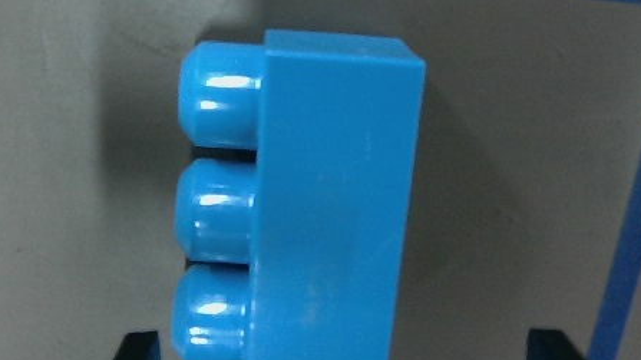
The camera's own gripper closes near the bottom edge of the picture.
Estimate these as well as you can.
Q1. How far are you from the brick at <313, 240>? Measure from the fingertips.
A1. 2.8 cm away.

